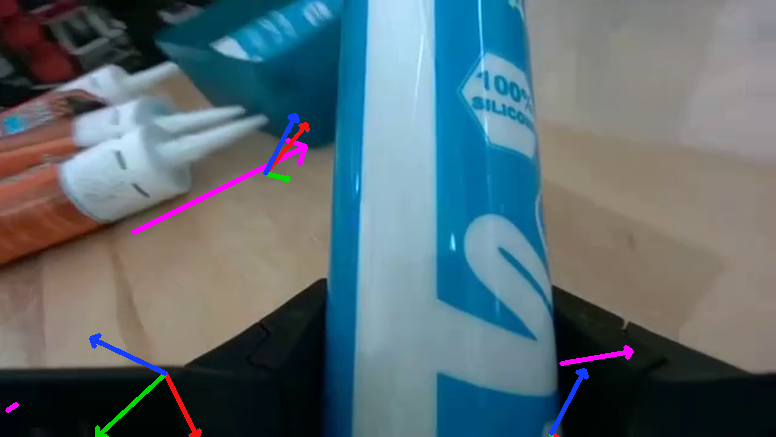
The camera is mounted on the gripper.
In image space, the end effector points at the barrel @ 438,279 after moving up.
